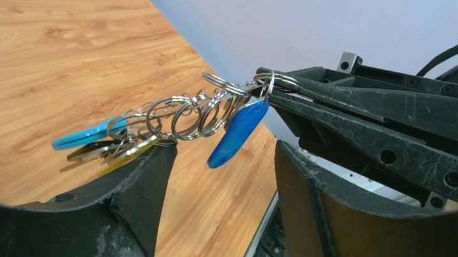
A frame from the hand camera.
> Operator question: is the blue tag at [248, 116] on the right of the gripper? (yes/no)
Yes
